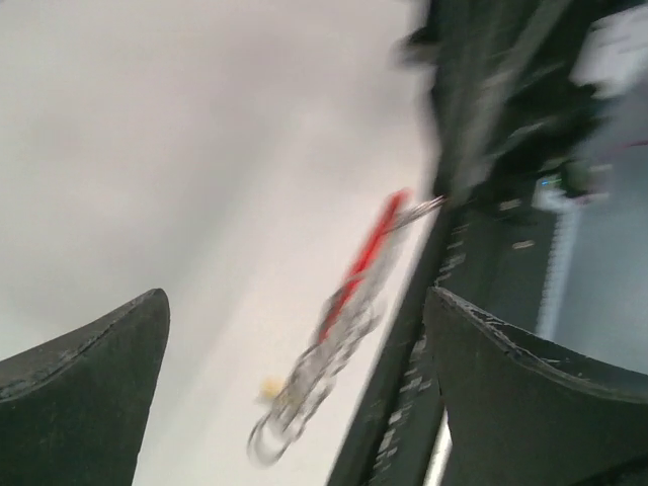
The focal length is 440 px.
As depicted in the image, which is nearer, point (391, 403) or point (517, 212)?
point (391, 403)

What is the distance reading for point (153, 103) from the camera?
570mm

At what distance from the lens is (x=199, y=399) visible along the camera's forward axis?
1.372ft

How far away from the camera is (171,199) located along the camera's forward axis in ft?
1.671

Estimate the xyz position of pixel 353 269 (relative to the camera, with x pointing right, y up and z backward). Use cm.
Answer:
(3.3, -3.1, -50.2)

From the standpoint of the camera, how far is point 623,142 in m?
0.633

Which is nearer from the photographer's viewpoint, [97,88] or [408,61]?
[408,61]

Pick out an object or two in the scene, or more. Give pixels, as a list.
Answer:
- keyring (363, 264)

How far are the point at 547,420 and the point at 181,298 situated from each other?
428 mm

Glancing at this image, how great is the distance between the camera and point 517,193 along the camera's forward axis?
559 mm

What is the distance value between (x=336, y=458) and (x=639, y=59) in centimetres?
46.8

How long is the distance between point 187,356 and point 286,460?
138mm

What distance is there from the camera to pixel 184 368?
42.9 cm

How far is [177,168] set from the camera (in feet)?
1.739

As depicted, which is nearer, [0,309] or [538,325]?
[0,309]

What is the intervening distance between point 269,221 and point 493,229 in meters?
0.272

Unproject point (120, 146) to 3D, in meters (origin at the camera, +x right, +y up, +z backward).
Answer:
(-0.256, 0.122, -0.534)

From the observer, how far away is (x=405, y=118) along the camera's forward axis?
60.9cm
